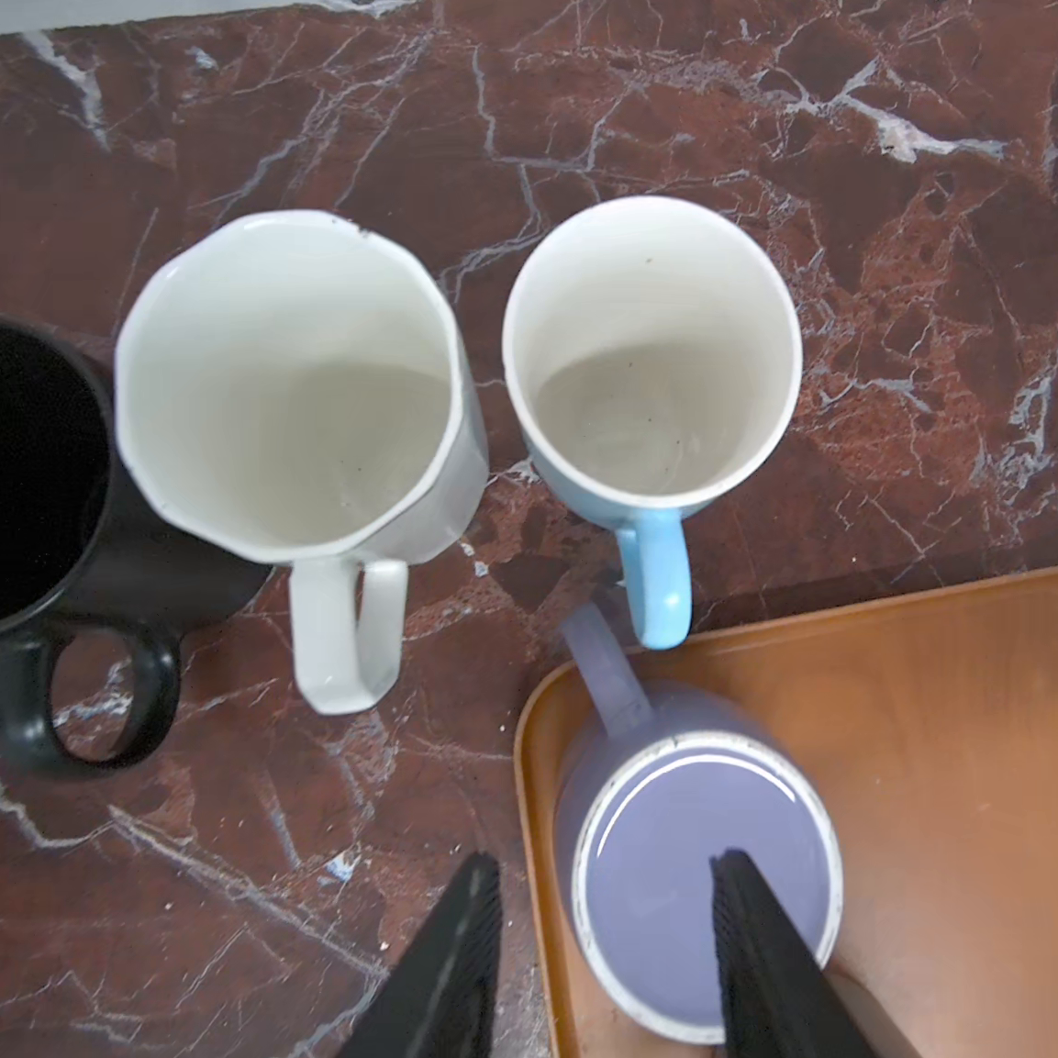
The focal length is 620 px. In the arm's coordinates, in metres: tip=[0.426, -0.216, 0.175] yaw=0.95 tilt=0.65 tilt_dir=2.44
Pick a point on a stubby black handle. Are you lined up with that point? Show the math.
Stubby black handle: at (20, 662)
Spot straight below the gripper: (584, 786)
Offset right in the picture ≈ -0.156 m
Offset up in the picture ≈ 0.033 m
Picture right, in the arm's axes = (cos(yaw), sin(yaw)) = (cos(0.95), sin(0.95)) = (0.582, 0.813)
Picture up, in the arm's axes = (-sin(yaw), cos(yaw)) = (-0.813, 0.582)
Move = offset right × picture right + offset up × picture up = -0.156 × (0.582, 0.813) + 0.033 × (-0.813, 0.582) = (-0.118, -0.108) m
Target = tip + move = (0.426, -0.216) + (-0.118, -0.108) = (0.308, -0.324) m
Length of the move = √((-0.118)² + (-0.108)²) = 0.160 m
Lined up (within 0.02 m)? 0.160 ≥ 0.02, so no
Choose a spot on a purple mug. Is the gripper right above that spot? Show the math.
Purple mug: at (681, 784)
Spot straight below the gripper: (584, 786)
Offset right in the picture ≈ 0.026 m
Offset up in the picture ≈ 0.001 m
Picture right, in the arm's axes = (cos(yaw), sin(yaw)) = (cos(0.95), sin(0.95)) = (0.582, 0.813)
Picture up, in the arm's axes = (-sin(yaw), cos(yaw)) = (-0.813, 0.582)
Move = offset right × picture right + offset up × picture up = 0.026 × (0.582, 0.813) + 0.001 × (-0.813, 0.582) = (0.014, 0.022) m
Target = tip + move = (0.426, -0.216) + (0.014, 0.022) = (0.440, -0.194) m
Length of the move = √(0.014² + 0.022²) = 0.026 m
Lined up (within 0.02 m)? 0.026 ≥ 0.02, so no
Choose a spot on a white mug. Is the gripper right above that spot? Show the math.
White mug: at (295, 394)
Spot straight below the gripper: (584, 786)
Offset right in the picture ≈ -0.100 m
Offset up in the picture ≈ 0.119 m
Picture right, in the arm's axes = (cos(yaw), sin(yaw)) = (cos(0.95), sin(0.95)) = (0.582, 0.813)
Picture up, in the arm's axes = (-sin(yaw), cos(yaw)) = (-0.813, 0.582)
Move = offset right × picture right + offset up × picture up = -0.100 × (0.582, 0.813) + 0.119 × (-0.813, 0.582) = (-0.155, -0.012) m
Target = tip + move = (0.426, -0.216) + (-0.155, -0.012) = (0.271, -0.228) m
Length of the move = √((-0.155)² + (-0.012)²) = 0.155 m
Lined up (within 0.02 m)? 0.155 ≥ 0.02, so no
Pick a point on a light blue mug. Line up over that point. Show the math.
Light blue mug: at (651, 328)
Spot straight below the gripper: (584, 786)
Offset right in the picture ≈ 0.025 m
Offset up in the picture ≈ 0.142 m
Picture right, in the arm's axes = (cos(yaw), sin(yaw)) = (cos(0.95), sin(0.95)) = (0.582, 0.813)
Picture up, in the arm's axes = (-sin(yaw), cos(yaw)) = (-0.813, 0.582)
Move = offset right × picture right + offset up × picture up = 0.025 × (0.582, 0.813) + 0.142 × (-0.813, 0.582) = (-0.101, 0.103) m
Target = tip + move = (0.426, -0.216) + (-0.101, 0.103) = (0.325, -0.113) m
Length of the move = √((-0.101)² + 0.103²) = 0.144 m
Lined up to begin with (within 0.02 m)? 0.144 ≥ 0.02, so no
